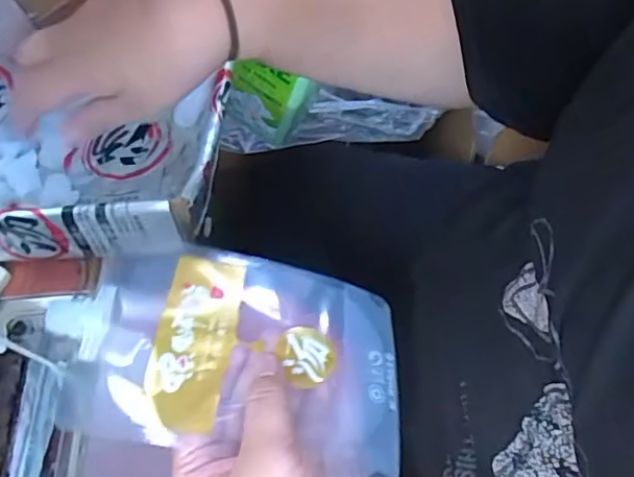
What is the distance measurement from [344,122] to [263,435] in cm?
49.9

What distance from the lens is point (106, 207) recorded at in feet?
1.29

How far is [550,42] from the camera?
37.3cm

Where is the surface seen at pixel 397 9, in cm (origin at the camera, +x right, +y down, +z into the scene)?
(5.1, -14.6, 36.3)

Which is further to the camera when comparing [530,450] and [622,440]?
[530,450]

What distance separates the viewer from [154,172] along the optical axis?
0.46m

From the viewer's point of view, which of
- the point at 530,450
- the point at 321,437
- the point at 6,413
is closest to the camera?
the point at 530,450

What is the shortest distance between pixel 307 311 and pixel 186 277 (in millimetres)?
73

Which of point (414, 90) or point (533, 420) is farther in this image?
point (414, 90)

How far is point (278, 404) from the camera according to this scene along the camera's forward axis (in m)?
0.29

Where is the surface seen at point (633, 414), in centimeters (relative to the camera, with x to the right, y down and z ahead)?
(11.0, 6.1, 20.7)

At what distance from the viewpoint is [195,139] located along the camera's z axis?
1.570 feet

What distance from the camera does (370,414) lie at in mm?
321

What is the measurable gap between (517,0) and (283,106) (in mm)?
266

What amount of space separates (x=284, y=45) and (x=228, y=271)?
5.53 inches

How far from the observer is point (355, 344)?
1.129 ft

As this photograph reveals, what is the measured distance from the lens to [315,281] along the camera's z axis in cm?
36.1

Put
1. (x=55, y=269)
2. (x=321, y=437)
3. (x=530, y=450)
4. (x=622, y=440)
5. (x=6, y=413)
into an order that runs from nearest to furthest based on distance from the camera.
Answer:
(x=622, y=440) → (x=530, y=450) → (x=321, y=437) → (x=6, y=413) → (x=55, y=269)

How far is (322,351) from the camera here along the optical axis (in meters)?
0.33

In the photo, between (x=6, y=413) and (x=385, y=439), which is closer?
(x=385, y=439)

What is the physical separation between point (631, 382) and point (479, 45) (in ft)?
0.81

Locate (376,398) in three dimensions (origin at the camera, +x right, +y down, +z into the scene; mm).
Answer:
(33, 87, 327)

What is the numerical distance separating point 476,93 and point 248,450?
0.916 feet
